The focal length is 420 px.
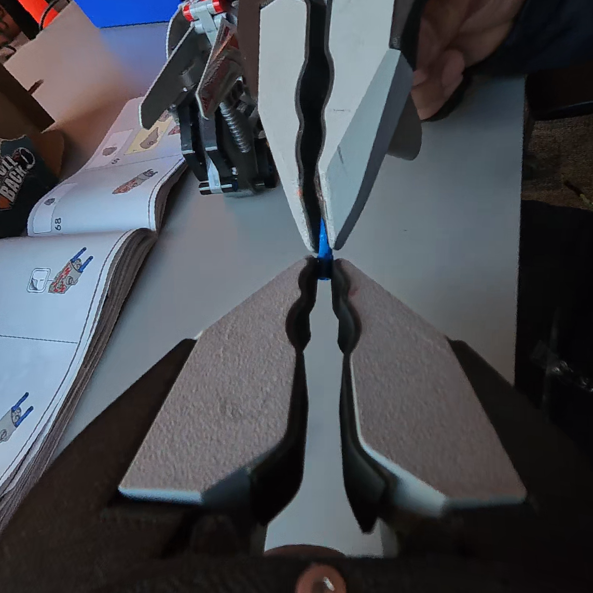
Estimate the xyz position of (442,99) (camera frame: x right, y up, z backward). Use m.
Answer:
(0.075, 0.100, -0.209)

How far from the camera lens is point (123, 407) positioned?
0.081 m

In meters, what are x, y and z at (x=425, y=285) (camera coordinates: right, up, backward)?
(0.062, 0.006, -0.195)

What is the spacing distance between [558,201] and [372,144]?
116.9 cm

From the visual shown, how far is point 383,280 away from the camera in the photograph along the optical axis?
0.206 m

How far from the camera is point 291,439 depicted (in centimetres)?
7.3

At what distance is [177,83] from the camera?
250 mm

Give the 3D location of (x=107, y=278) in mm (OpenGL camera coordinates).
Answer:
(-112, 11, -258)

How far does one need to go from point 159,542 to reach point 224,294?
7.32 inches

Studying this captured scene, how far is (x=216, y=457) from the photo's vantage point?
0.071 m

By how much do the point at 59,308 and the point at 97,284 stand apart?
0.096 feet

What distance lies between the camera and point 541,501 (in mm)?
61

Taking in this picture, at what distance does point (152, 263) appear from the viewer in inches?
11.04

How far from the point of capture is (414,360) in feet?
0.289

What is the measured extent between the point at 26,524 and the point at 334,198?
0.375 ft

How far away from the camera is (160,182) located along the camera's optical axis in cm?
30.1

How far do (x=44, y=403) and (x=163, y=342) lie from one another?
70 millimetres
